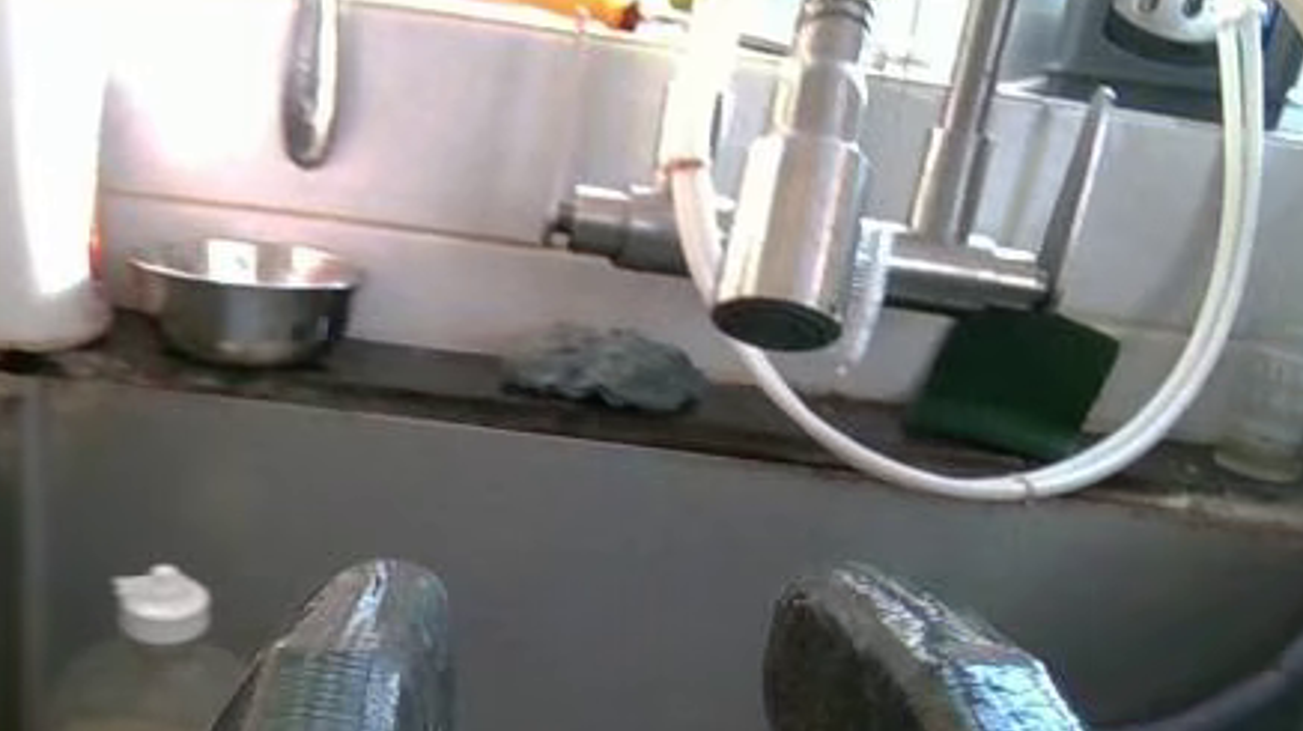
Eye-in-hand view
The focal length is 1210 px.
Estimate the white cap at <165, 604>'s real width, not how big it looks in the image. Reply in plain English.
Measured across, the white cap at <165, 604> comes to 2.8 cm.
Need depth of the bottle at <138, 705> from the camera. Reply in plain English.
The bottle at <138, 705> lies at roughly 40.3 cm from the camera.
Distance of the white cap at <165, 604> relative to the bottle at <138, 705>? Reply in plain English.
The white cap at <165, 604> lies at a distance from the bottle at <138, 705> of about 3.9 cm.
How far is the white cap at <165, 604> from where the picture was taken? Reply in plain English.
The camera sees the white cap at <165, 604> at a depth of 39.1 cm.
